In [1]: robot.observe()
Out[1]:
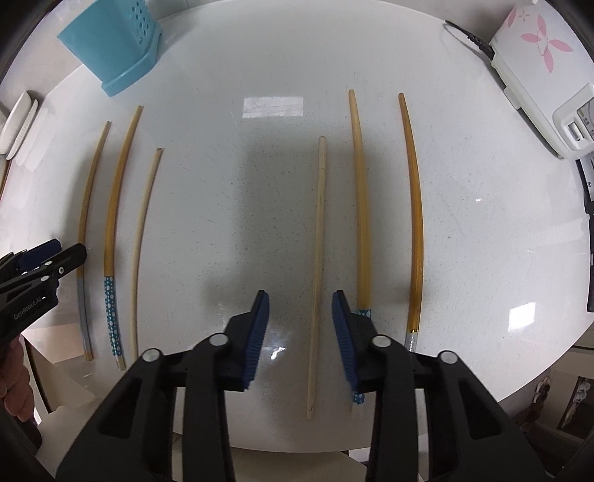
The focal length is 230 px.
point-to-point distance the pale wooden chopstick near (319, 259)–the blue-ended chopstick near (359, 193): 1.9 inches
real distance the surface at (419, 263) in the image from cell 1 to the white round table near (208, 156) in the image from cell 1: 6.2 inches
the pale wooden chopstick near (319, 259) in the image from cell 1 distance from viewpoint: 5.2 inches
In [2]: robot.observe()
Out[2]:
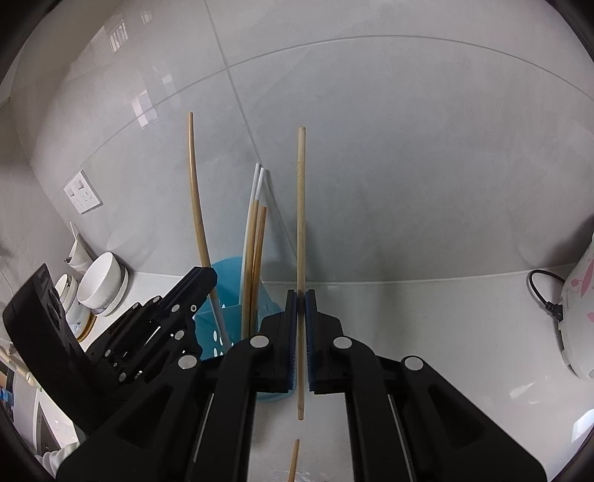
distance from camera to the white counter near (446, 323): 10.6 inches
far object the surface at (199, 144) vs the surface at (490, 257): the surface at (490, 257)
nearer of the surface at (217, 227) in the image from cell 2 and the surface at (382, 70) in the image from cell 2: the surface at (382, 70) in the image from cell 2
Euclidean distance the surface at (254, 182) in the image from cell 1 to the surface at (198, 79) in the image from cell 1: 5.1 inches
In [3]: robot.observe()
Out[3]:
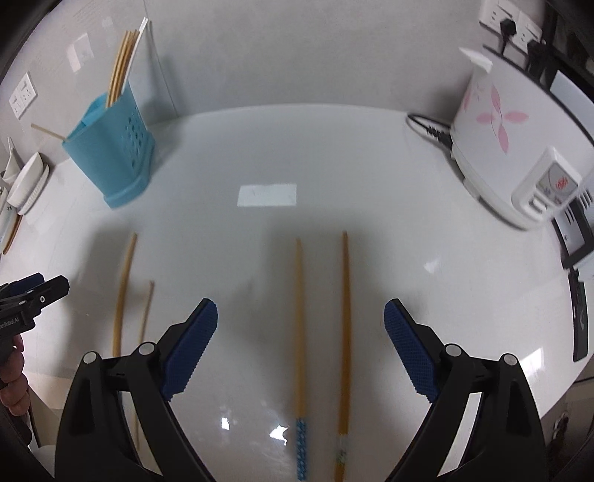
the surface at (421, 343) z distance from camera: 2.9 inches
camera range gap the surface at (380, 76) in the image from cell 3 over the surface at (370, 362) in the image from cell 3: 4.5 inches
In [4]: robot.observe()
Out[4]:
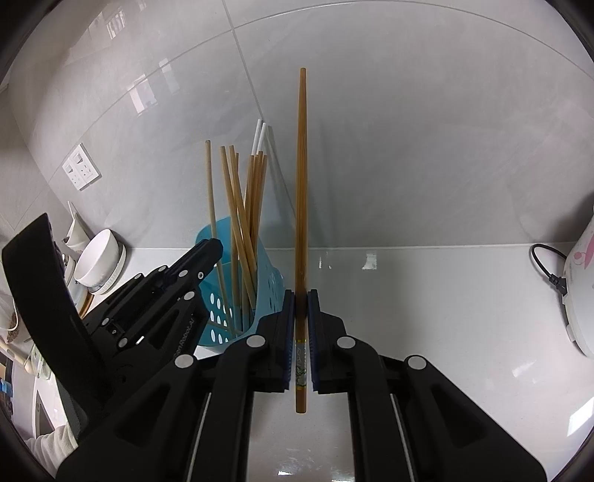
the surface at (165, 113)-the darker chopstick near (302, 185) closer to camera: the darker chopstick near (302, 185)
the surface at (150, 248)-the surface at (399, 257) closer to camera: the surface at (399, 257)
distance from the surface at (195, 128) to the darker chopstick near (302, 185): 7.7 inches
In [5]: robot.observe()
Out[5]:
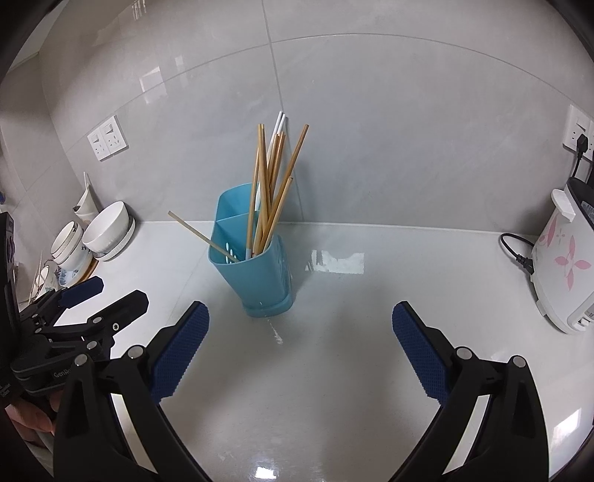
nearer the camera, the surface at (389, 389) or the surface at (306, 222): the surface at (389, 389)
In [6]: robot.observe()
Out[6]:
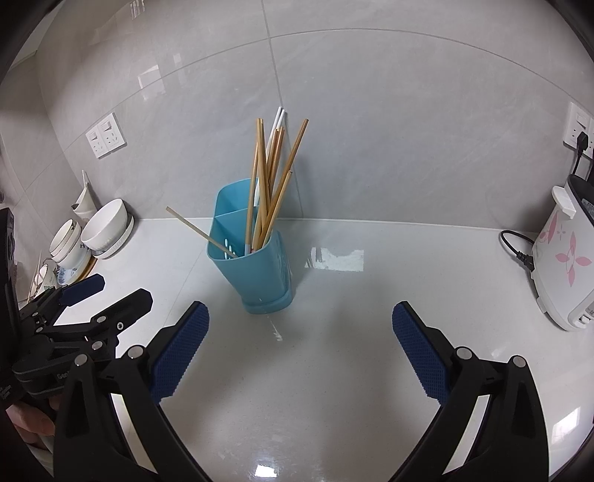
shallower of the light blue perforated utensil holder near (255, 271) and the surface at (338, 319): the light blue perforated utensil holder near (255, 271)
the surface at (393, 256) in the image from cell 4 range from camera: 12.8 inches
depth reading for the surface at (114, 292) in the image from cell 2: 16.9 inches
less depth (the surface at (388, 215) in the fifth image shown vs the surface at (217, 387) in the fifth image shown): the surface at (217, 387) in the fifth image shown
